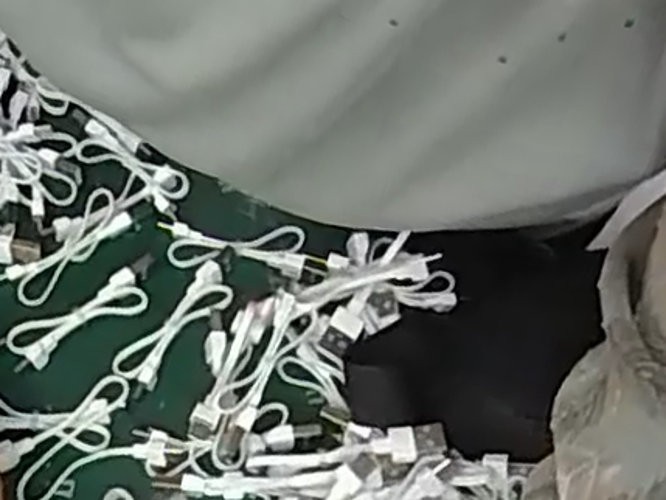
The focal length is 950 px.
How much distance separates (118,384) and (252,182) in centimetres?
10.5

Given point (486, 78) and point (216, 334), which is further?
point (216, 334)

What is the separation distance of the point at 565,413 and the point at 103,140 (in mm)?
270

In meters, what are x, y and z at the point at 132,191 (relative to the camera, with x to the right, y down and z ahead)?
(-0.096, -0.028, 0.451)

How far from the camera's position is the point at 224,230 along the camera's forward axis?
1.518 ft

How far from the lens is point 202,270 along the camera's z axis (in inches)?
16.91

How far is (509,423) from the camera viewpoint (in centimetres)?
38.9

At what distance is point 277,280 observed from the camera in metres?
0.449

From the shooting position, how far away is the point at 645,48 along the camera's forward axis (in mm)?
259

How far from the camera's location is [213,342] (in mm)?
414

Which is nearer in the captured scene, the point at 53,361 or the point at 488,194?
the point at 488,194

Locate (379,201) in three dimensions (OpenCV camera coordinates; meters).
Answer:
(0.016, -0.017, 0.334)

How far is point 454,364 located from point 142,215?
16.1cm

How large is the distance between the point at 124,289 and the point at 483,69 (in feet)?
0.713

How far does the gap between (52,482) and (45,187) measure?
0.460ft

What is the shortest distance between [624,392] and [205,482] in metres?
0.183

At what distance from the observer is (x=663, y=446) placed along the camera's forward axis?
24.4 cm

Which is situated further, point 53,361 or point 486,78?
point 53,361

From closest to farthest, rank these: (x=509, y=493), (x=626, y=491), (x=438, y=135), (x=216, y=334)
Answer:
(x=626, y=491) → (x=438, y=135) → (x=509, y=493) → (x=216, y=334)

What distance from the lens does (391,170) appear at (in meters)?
0.318

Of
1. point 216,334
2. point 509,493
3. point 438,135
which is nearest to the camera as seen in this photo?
point 438,135

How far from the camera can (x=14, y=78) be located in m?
0.467

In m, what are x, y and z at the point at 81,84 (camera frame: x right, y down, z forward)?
(-0.093, -0.061, 0.347)
